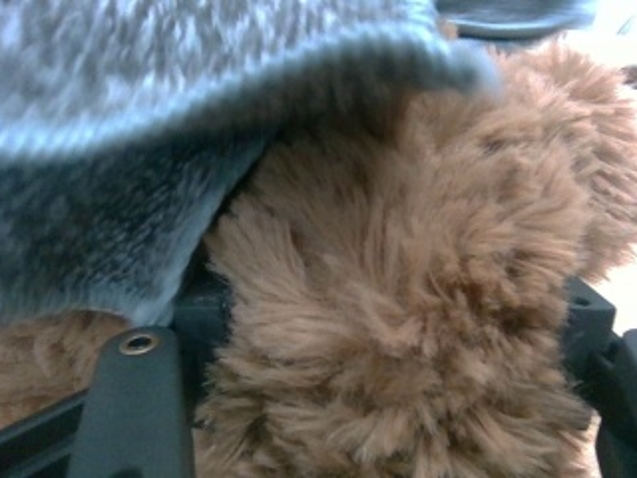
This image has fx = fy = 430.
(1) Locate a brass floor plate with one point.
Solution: not in view
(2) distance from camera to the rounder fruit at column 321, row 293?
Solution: no rounder fruit in view
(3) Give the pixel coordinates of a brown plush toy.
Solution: column 413, row 299
